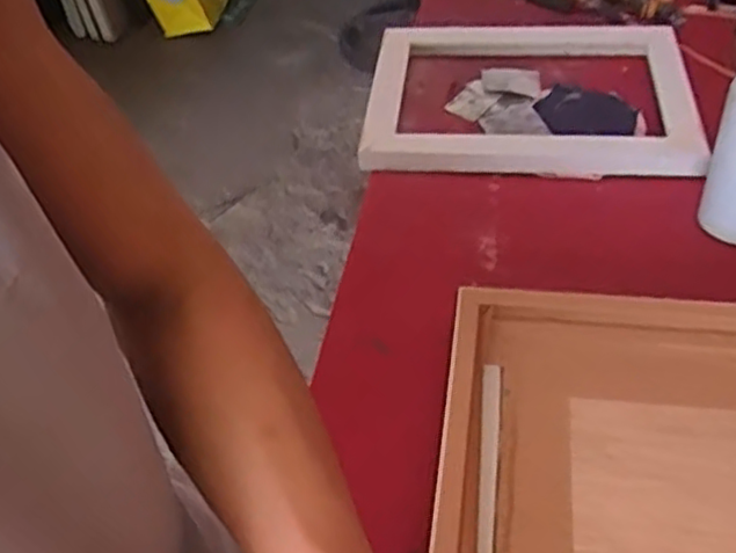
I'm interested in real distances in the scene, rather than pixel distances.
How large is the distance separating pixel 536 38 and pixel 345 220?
3.370ft

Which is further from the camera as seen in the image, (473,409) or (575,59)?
(575,59)

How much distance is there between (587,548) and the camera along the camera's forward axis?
49.4cm

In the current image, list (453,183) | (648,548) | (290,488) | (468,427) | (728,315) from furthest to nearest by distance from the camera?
(453,183) > (728,315) > (468,427) > (648,548) > (290,488)

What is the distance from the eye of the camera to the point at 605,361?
1.968ft

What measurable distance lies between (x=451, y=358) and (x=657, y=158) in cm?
36.0

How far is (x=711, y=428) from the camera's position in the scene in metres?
0.553

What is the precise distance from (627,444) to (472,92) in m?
0.502

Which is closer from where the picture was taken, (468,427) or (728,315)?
(468,427)

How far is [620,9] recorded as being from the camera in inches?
39.82

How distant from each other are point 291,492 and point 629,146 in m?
0.593

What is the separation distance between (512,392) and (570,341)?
0.222 feet

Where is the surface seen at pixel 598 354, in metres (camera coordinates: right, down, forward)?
(0.178, 0.060, 0.604)

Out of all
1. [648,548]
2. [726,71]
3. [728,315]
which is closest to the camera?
[648,548]

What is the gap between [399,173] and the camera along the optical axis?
2.699 ft

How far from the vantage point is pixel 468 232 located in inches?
29.15

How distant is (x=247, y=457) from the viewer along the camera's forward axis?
1.180 feet

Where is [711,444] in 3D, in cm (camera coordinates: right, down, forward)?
(23.8, 11.6, 54.1)

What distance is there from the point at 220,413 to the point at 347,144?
1915 millimetres

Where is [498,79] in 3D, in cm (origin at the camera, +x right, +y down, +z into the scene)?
(15.4, -23.1, 91.9)

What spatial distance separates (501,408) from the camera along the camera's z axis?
1.868 ft

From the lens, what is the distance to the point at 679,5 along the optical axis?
102.4cm

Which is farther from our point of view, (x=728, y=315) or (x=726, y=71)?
(x=726, y=71)
